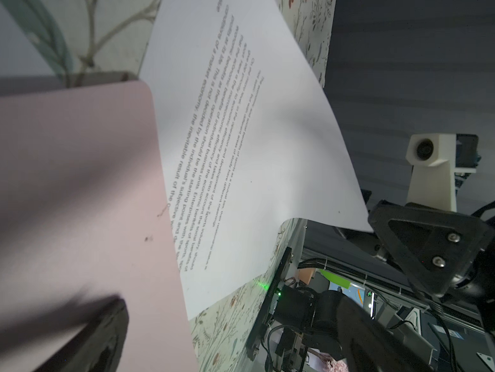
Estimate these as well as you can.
Q: what's the side-to-side gap from the fingers to the pink folder near (42, 195)
In mm, please.
A: Left 54 millimetres.
Q: What depth does the camera see the pink folder near (42, 195) at (mm)?
A: About 61 millimetres.
Q: The pink folder near (42, 195): how far above or below the gripper axis, as the wrist camera sees it (mm)?
A: Up 58 millimetres.
